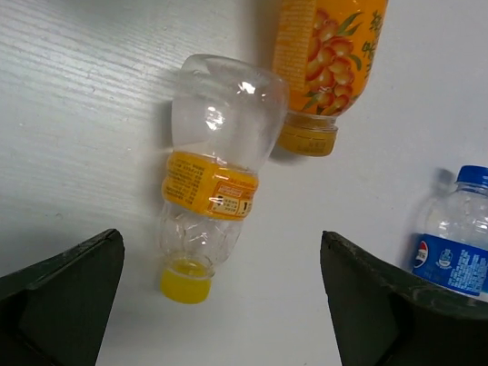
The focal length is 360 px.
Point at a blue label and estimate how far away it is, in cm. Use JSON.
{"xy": [454, 265], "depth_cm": 30.7}
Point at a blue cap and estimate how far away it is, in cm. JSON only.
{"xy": [473, 174], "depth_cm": 32.1}
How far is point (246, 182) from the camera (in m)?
0.20
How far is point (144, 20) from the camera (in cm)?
21.5
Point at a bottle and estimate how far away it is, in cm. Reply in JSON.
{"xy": [228, 108], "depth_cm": 19.7}
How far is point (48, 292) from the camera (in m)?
0.09
